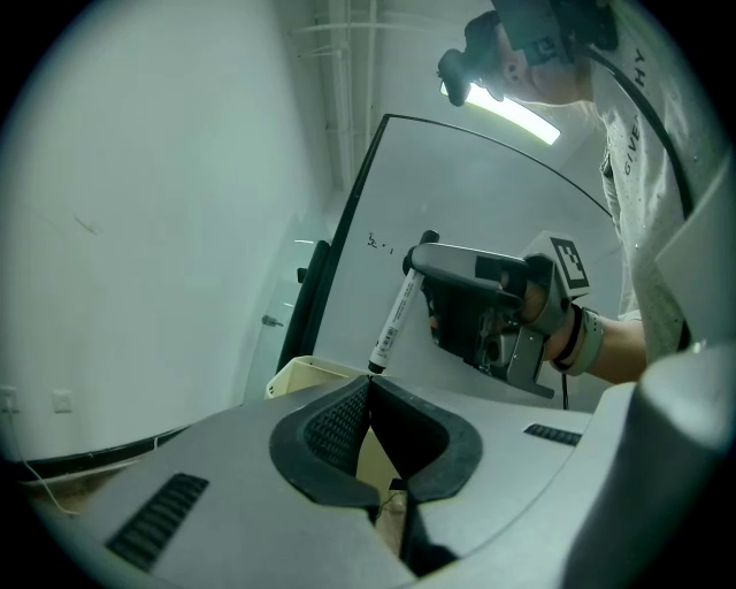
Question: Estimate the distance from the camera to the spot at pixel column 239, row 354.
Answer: 1.291 m

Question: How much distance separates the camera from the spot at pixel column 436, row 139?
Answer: 0.408 m

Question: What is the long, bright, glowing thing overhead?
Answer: A ceiling light.

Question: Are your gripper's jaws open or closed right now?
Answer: They are partly open, with a gap between them.

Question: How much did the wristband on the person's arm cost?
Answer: Can't tell from the photo.

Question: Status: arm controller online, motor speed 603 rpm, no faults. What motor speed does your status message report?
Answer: The reported motor speed is 603 rpm.

